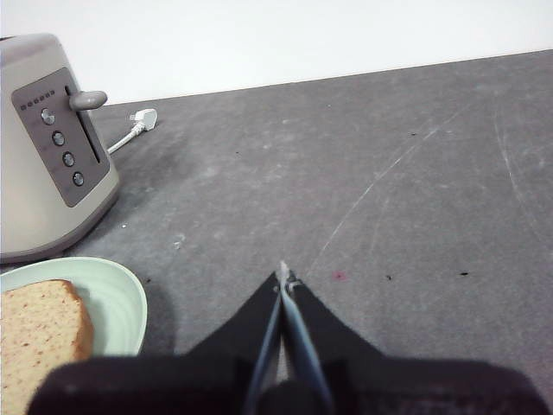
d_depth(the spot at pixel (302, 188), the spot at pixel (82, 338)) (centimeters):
16
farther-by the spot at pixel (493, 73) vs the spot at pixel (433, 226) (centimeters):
29
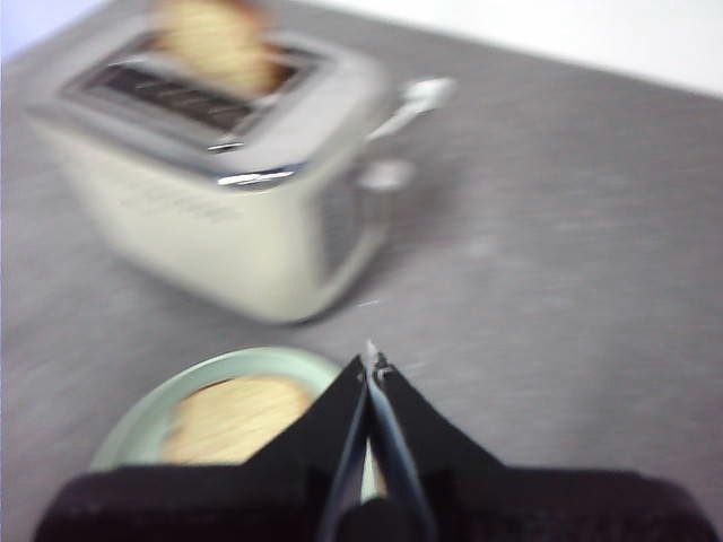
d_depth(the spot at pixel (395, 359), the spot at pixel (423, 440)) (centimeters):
34
